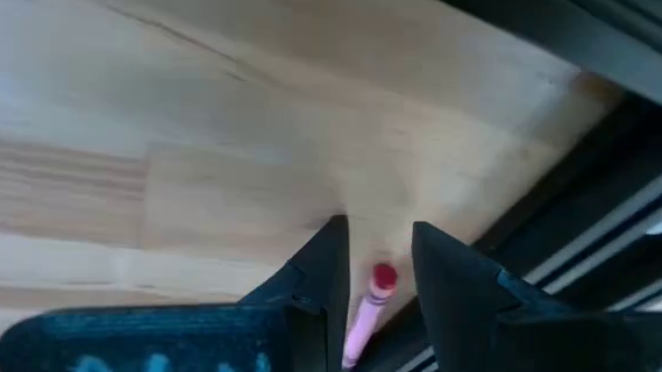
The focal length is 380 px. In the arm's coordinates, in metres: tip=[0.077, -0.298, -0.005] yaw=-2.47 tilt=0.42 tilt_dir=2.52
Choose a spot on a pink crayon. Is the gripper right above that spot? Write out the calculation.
Pink crayon: at (377, 292)
Where the gripper would land: (388, 216)
Offset right in the picture ≈ -0.003 m
Offset up in the picture ≈ -0.034 m
Picture right, in the arm's axes = (cos(yaw), sin(yaw)) = (cos(-2.47), sin(-2.47)) = (-0.783, -0.622)
Picture up, in the arm's axes = (-sin(yaw), cos(yaw)) = (0.622, -0.783)
Move = offset right · picture right + offset up · picture up = -0.003 · (-0.783, -0.622) + (-0.034) · (0.622, -0.783) = (-0.019, 0.028) m
Target = tip + move = (0.077, -0.298) + (-0.019, 0.028) = (0.058, -0.270) m
Distance to move = √((-0.019)² + 0.028²) = 0.034 m
Lined up (within 0.02 m)? 0.034 ≥ 0.02, so no
